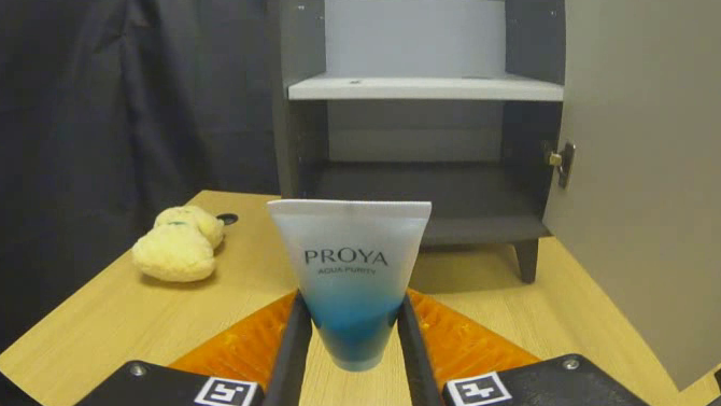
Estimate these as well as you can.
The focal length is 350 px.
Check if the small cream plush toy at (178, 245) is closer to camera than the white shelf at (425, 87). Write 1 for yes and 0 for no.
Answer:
0
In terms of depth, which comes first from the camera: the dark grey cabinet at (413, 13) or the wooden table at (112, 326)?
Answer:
The wooden table
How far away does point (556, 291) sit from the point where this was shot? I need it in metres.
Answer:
0.443 metres
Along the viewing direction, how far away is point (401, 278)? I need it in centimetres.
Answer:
12.3 centimetres
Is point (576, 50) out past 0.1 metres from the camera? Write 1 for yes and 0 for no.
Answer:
1
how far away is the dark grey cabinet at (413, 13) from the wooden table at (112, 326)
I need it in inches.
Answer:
30.3 inches
